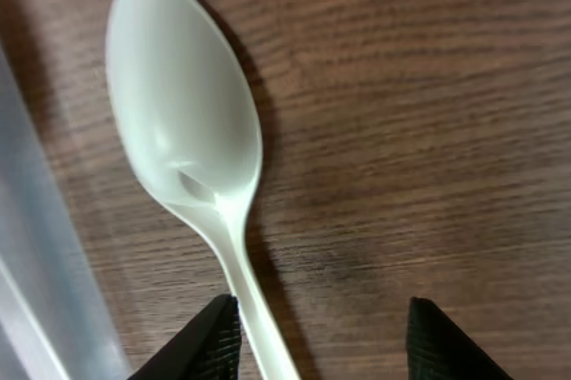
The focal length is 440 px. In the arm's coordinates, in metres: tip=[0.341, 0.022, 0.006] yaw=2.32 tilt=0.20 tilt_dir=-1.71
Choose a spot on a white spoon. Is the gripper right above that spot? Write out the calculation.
White spoon: pixel (179, 89)
Where the gripper would land: (332, 269)
Error right in the picture ≈ -0.036 m
Error up in the picture ≈ 0.046 m
Picture right, in the arm's axes = (cos(yaw), sin(yaw)) = (cos(2.32), sin(2.32)) = (-0.681, 0.732)
Picture up, in the arm's axes = (-sin(yaw), cos(yaw)) = (-0.732, -0.681)
Move = error right · picture right + error up · picture up = -0.036 · (-0.681, 0.732) + 0.046 · (-0.732, -0.681) = (-0.009, -0.058) m
Target = tip + move = (0.341, 0.022) + (-0.009, -0.058) = (0.332, -0.036) m
Distance to move = √((-0.009)² + (-0.058)²) = 0.059 m
Lined up (within 0.02 m)? 0.059 ≥ 0.02, so no
